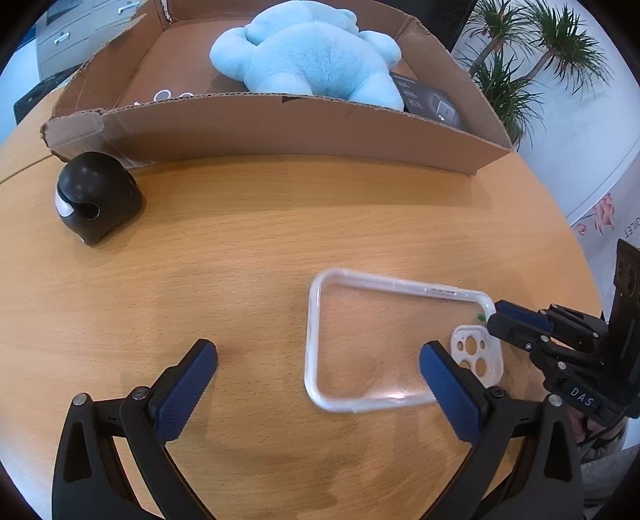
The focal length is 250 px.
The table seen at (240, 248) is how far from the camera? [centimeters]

13.2 cm.

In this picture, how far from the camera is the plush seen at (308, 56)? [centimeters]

11.9 cm.

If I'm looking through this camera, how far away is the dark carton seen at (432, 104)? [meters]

0.195 m.

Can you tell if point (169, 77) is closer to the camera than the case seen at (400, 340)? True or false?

False.

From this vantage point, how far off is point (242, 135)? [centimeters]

13.2 cm.

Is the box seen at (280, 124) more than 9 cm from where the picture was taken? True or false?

True.

